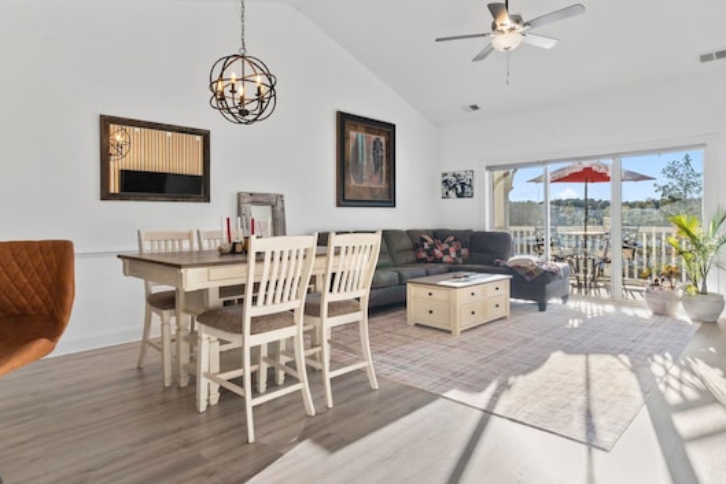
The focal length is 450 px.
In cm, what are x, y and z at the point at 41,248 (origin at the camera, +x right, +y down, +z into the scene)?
(-104, 2, 144)

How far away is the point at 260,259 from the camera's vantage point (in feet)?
8.02

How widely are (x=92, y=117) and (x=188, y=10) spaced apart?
144 cm

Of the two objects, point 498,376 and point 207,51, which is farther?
point 207,51

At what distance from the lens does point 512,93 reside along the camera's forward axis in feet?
19.9

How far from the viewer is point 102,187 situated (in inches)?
150

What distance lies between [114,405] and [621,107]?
6.09 metres

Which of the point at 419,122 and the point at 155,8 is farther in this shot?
the point at 419,122

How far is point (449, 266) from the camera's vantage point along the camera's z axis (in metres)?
6.28

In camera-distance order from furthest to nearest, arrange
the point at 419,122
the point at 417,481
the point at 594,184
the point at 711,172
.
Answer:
1. the point at 419,122
2. the point at 594,184
3. the point at 711,172
4. the point at 417,481

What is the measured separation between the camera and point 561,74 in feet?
17.9

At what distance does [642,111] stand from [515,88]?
4.89 feet

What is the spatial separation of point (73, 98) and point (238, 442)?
3.14m

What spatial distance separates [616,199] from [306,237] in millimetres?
4878

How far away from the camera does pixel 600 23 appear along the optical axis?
452cm

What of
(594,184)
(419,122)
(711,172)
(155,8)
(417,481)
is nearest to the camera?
(417,481)

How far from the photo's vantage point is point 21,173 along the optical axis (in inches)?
135

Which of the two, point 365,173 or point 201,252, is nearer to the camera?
point 201,252

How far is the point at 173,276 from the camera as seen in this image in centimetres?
241

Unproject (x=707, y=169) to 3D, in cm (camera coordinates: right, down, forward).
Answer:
(379, -81, 512)

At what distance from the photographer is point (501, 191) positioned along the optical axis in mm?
6911

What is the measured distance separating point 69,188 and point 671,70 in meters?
6.17

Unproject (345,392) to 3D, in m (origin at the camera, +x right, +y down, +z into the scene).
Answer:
(-0.12, 0.94, 2.89)
